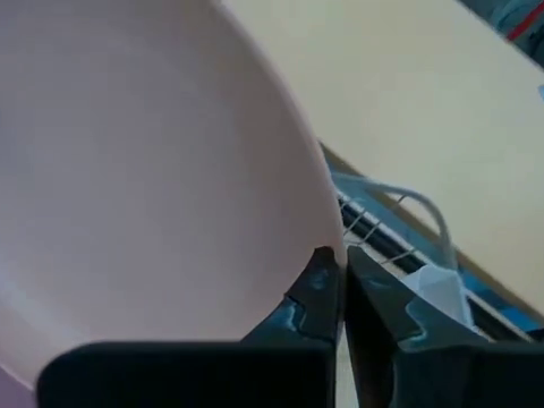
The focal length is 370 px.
The surface at (211,192) is at a depth of 13.7 cm.
Behind the surface at (9,143), at a greater camera distance, sits the surface at (543,330), by 37.0 cm.
Comparing the surface at (125,181) and the surface at (411,113), the smaller distance from the camera belongs to the surface at (125,181).
Going straight from the surface at (211,192) to the surface at (3,350) covers 12.0 cm.
From the viewpoint of this photo, the surface at (477,132) is 68.3 cm away.
The surface at (3,350) has a depth from the camera of 16.9 cm.
